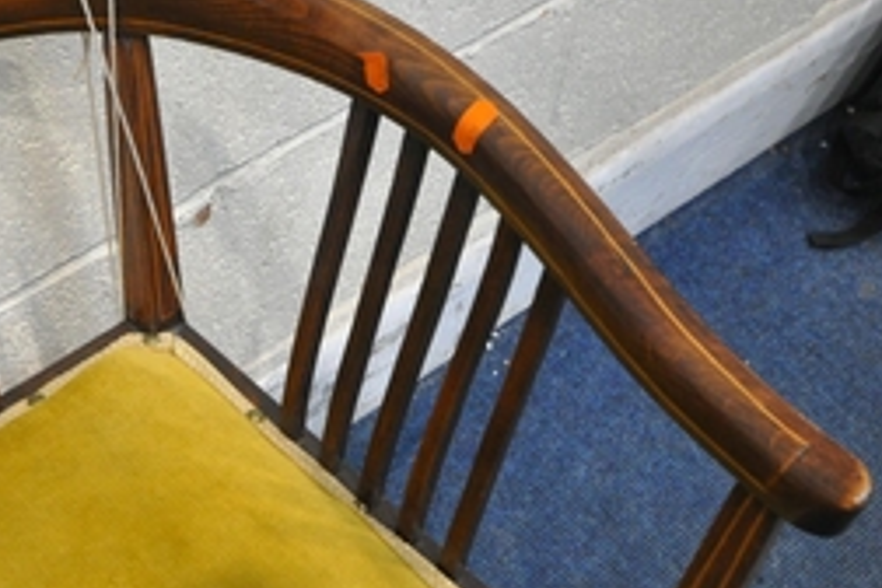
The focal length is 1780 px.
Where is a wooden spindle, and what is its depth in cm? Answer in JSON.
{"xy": [327, 264], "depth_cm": 106.3}
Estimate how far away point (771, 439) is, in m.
0.803
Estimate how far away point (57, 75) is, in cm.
117.2
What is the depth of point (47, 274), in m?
1.301
